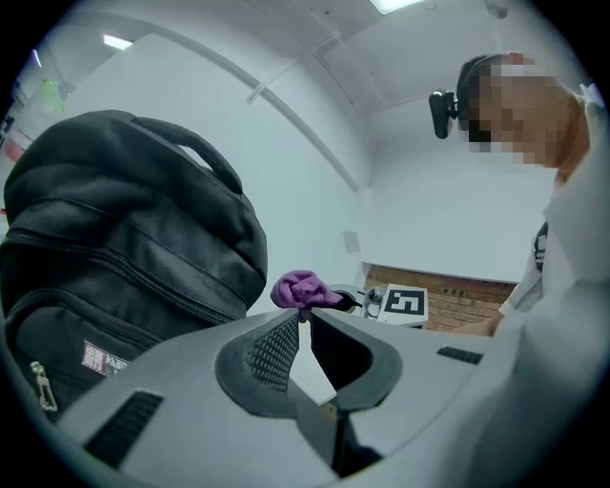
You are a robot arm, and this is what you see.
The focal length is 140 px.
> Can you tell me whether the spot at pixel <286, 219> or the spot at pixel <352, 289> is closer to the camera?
spot at pixel <352, 289>
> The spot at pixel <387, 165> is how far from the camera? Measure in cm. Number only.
147.4
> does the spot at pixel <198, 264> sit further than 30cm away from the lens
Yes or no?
No
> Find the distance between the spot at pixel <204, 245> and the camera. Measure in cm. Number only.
11.7
